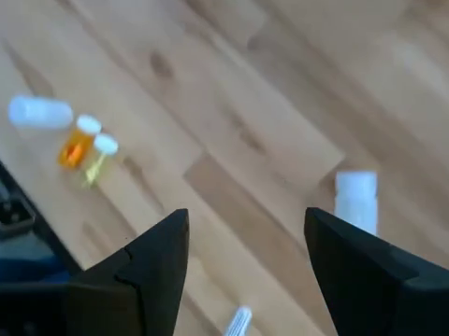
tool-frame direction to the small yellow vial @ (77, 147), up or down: down
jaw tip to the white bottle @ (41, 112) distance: 12.2 inches
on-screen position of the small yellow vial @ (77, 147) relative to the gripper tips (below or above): above
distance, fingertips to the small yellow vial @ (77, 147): 12.3 inches
